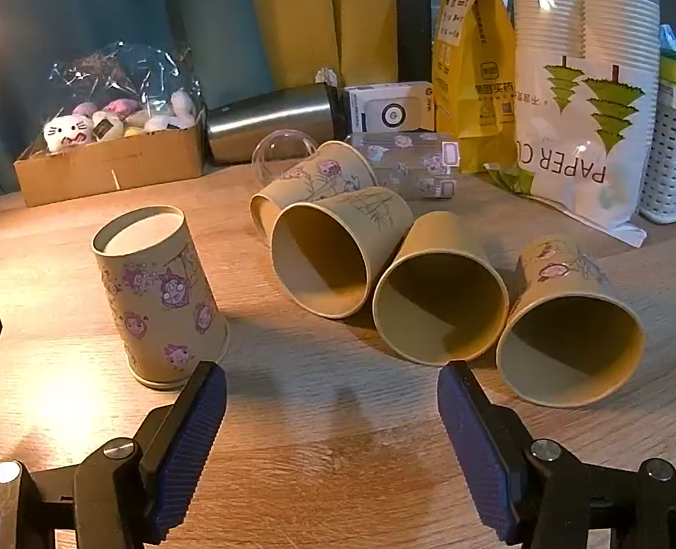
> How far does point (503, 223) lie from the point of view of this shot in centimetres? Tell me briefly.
Around 33.7 cm.
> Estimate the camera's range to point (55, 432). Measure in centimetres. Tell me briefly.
Looks like 18.2 cm.
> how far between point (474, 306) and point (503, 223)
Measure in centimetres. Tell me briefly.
Approximately 13.3 cm.
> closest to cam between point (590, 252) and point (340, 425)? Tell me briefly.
Point (340, 425), by the look of it.
